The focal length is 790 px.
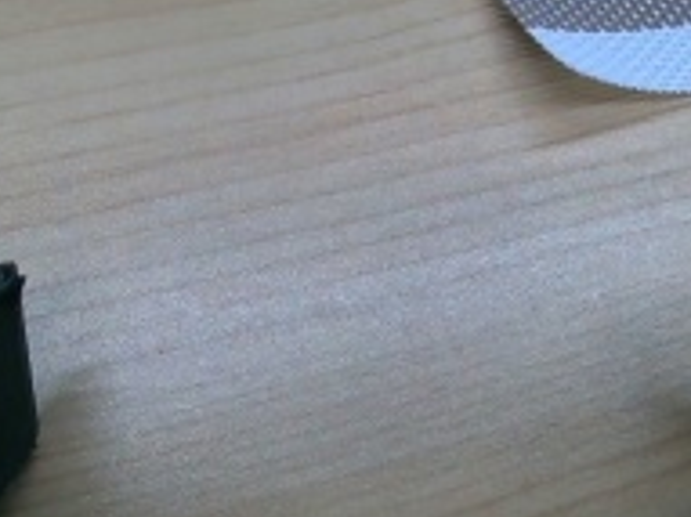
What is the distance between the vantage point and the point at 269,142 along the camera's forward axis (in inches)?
4.67

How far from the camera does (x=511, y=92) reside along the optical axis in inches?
4.92

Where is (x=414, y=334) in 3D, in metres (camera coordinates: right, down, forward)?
(0.009, 0.010, 0.106)

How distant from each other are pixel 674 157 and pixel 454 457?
0.191ft

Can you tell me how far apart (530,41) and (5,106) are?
85 millimetres

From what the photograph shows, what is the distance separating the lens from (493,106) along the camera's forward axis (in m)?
0.124

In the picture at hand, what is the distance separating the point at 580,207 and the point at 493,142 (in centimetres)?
1.6

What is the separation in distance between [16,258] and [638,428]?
8.6 cm

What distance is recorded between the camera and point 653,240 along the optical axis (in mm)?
114

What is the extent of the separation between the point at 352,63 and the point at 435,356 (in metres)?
0.050

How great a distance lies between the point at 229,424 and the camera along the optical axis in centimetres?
9.9

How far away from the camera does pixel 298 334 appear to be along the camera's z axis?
10.5cm

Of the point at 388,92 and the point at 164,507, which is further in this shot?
the point at 388,92

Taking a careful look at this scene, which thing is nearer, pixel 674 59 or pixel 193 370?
pixel 193 370

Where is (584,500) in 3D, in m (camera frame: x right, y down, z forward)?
(0.029, 0.030, 0.097)

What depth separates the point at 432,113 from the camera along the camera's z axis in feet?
0.402

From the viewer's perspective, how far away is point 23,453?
0.294 feet

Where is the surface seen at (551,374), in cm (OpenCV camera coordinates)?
(2.7, 1.5, 10.4)

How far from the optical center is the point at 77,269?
0.108 m

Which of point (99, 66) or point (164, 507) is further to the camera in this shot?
point (99, 66)

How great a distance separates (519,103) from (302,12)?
0.039 metres
